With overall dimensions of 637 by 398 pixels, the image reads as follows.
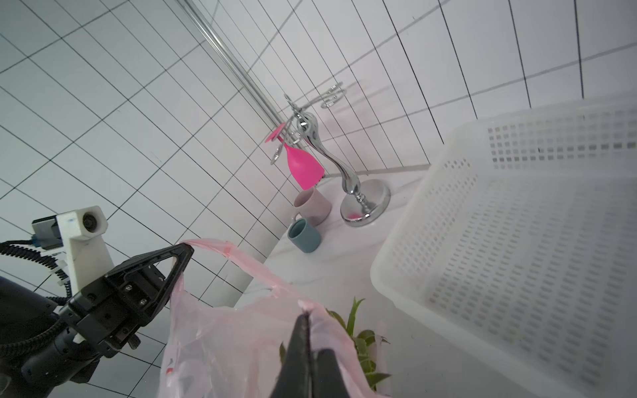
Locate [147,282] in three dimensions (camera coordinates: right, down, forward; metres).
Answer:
(-0.180, 0.087, 0.248)

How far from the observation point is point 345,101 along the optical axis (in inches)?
24.05

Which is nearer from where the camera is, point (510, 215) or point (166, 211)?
point (510, 215)

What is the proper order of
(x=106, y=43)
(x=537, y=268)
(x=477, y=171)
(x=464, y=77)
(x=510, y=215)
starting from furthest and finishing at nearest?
(x=106, y=43) > (x=477, y=171) > (x=464, y=77) > (x=510, y=215) > (x=537, y=268)

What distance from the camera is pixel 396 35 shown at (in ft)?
1.38

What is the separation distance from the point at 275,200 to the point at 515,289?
71.6 centimetres

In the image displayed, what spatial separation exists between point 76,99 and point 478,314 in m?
0.92

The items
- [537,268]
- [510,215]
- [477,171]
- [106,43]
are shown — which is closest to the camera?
[537,268]

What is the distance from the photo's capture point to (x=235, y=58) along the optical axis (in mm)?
757

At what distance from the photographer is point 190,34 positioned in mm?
697

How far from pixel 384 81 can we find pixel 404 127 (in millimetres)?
119

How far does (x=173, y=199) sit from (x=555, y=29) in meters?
0.85

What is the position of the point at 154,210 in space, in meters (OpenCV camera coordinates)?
(-0.444, 0.030, 0.639)

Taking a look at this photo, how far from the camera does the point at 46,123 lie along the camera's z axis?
0.51 m

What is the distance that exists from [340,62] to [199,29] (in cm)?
50.1

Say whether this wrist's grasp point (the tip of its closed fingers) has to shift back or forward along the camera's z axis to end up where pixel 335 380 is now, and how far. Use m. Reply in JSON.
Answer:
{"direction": "back", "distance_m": 0.035}

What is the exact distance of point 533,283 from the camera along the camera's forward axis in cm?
29.2

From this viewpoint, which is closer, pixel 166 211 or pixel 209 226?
pixel 166 211

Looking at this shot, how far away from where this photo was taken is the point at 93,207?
24.7 cm

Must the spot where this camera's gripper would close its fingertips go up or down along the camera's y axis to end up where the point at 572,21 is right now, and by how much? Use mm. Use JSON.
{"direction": "up", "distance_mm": 264}

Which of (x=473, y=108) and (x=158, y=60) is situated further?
(x=158, y=60)

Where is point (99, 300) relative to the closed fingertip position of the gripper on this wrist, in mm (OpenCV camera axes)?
(-209, 44, 126)

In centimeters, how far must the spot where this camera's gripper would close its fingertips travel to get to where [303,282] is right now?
52.1

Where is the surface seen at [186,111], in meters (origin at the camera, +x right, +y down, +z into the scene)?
(-0.379, -0.252, 0.690)

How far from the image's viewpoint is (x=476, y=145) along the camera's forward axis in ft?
1.36

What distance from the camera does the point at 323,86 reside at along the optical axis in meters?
0.62

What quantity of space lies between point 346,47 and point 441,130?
274 millimetres
